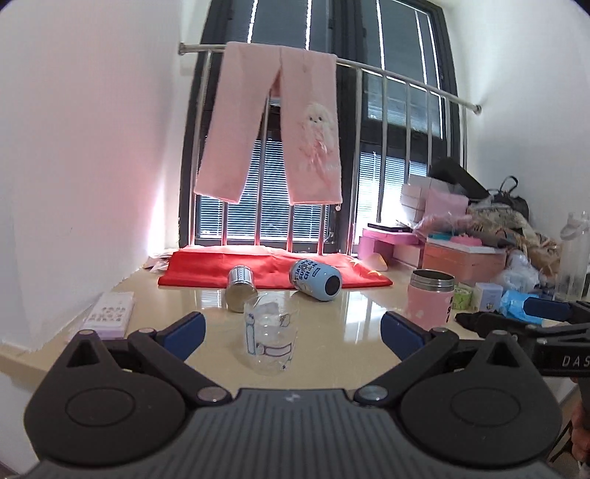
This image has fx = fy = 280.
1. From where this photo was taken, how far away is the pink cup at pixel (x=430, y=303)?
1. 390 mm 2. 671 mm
1
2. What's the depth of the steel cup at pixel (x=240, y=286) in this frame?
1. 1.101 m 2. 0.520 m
2
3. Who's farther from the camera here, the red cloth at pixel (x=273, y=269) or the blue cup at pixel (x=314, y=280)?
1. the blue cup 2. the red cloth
2
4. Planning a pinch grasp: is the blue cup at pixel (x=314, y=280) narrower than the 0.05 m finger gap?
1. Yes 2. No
2
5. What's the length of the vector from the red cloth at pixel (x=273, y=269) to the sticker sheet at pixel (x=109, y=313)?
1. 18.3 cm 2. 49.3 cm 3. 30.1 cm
2
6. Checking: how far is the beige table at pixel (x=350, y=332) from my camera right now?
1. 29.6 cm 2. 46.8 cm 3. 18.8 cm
2
